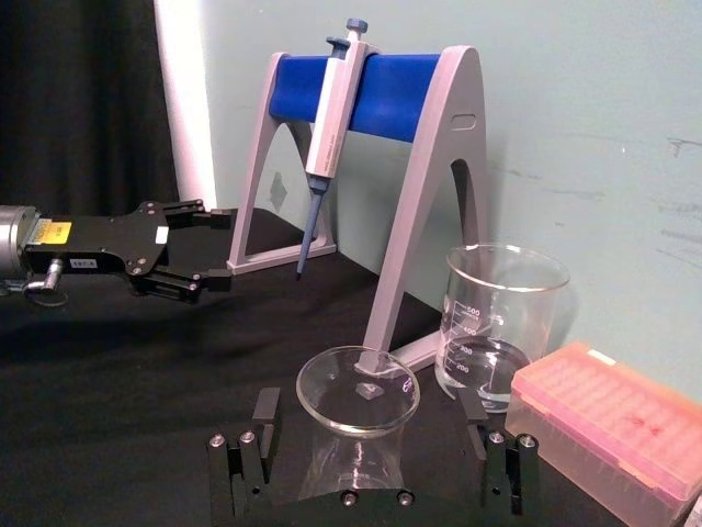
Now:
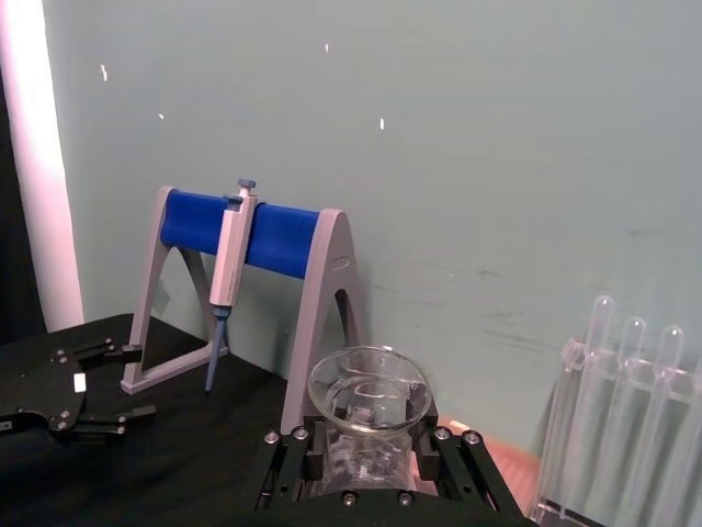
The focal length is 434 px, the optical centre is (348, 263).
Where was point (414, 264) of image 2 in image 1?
[567, 137]
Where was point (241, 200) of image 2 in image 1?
[348, 45]
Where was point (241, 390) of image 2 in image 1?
[342, 286]
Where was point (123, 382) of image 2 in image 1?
[228, 262]
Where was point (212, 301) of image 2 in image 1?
[308, 170]
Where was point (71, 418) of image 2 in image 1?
[147, 266]
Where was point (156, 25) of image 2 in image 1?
out of view
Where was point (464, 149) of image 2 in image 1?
out of view
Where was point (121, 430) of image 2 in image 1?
[193, 287]
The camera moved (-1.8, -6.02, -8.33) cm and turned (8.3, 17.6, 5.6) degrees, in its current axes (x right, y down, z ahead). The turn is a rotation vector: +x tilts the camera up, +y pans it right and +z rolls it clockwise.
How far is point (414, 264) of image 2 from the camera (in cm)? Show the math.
In image 1: (567, 137)
Lens distortion: small
Corrected for the turn = (567, 137) rotated by (-8.3, -17.6, -5.6) degrees = (406, 199)
Shift in y = 199 - 264 = -65 px
Pixels from centre = 199 - 263 = -64 px
Depth = (focal length * move down - pixels from centre * move ahead) / shift = (434 * (-6.02) - (-64) * (-8.33)) / (-65) = (-2612.68 - 533.12) / (-65) = -3145.8 / (-65) = 48.4 cm
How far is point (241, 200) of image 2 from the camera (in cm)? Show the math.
In image 1: (348, 45)
Lens distortion: small
Corrected for the turn = (348, 45) rotated by (-8.3, -17.6, -5.6) degrees = (196, 117)
Shift in y = 117 - 200 = -83 px
Pixels from centre = 117 - 263 = -146 px
Depth = (focal length * move down - pixels from centre * move ahead) / shift = (434 * (-6.02) - (-146) * (-8.33)) / (-83) = (-2612.68 - 1216.18) / (-83) = -3828.86 / (-83) = 46.1 cm
